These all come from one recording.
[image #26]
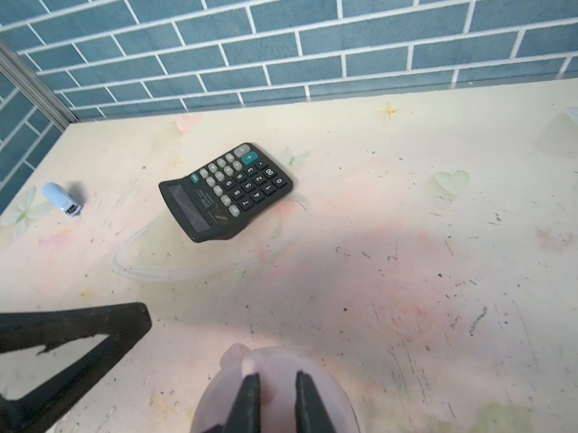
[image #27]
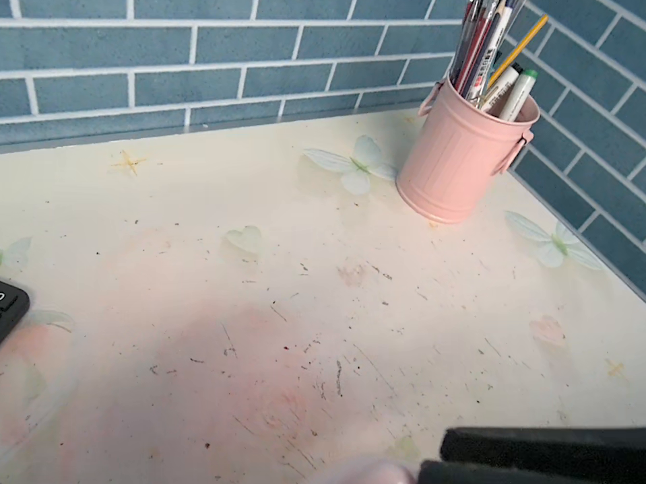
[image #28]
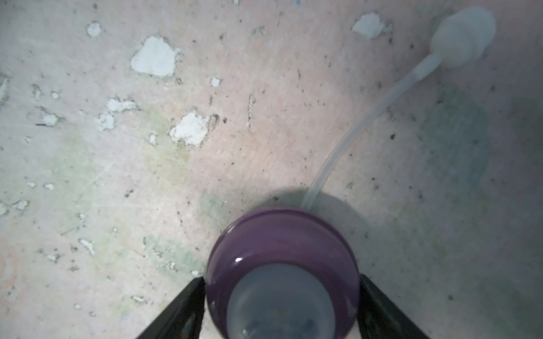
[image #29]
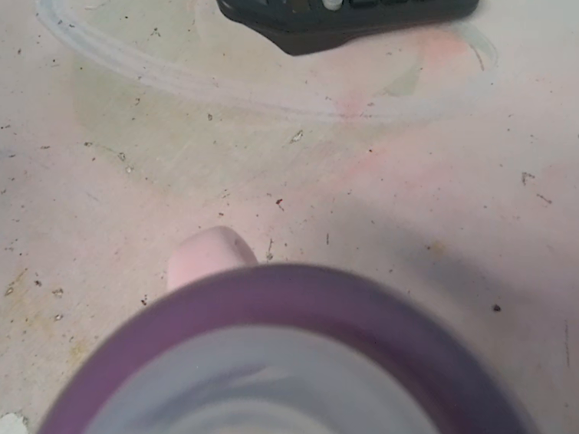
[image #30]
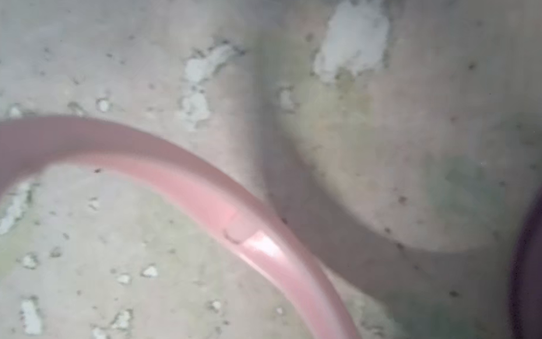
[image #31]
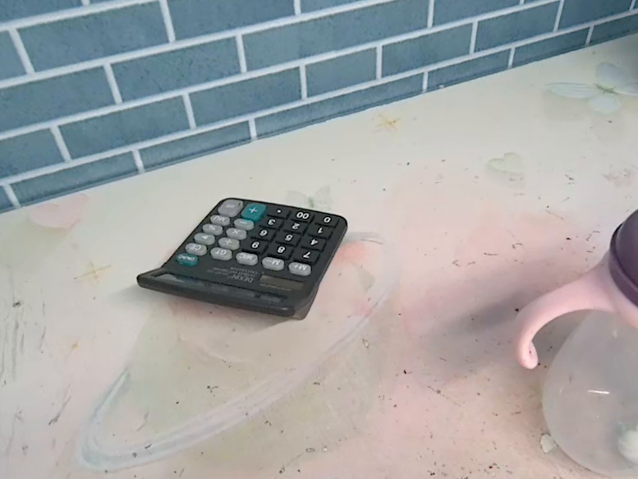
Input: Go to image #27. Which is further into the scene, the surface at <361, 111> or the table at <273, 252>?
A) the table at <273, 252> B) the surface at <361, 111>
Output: B) the surface at <361, 111>
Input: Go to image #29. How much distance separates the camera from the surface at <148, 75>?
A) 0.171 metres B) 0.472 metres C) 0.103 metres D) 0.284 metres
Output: D) 0.284 metres
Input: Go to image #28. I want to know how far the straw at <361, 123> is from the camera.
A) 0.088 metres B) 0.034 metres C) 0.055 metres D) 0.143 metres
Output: A) 0.088 metres
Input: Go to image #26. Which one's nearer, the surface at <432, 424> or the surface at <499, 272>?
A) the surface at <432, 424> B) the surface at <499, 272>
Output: A) the surface at <432, 424>
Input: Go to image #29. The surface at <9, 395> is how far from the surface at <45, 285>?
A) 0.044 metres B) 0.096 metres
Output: A) 0.044 metres
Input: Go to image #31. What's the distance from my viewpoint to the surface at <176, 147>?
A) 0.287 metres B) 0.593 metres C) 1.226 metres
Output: B) 0.593 metres
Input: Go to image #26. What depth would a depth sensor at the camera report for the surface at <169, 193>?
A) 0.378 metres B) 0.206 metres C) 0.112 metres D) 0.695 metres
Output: A) 0.378 metres
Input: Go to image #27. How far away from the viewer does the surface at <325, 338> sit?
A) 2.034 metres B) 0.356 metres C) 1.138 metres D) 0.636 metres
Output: B) 0.356 metres
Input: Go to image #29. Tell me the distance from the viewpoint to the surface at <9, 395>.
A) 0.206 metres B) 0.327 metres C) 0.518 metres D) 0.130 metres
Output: A) 0.206 metres
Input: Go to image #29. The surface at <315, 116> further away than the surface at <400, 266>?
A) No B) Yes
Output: B) Yes
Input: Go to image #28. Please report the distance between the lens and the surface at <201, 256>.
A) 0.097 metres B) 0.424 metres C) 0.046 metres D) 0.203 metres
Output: A) 0.097 metres
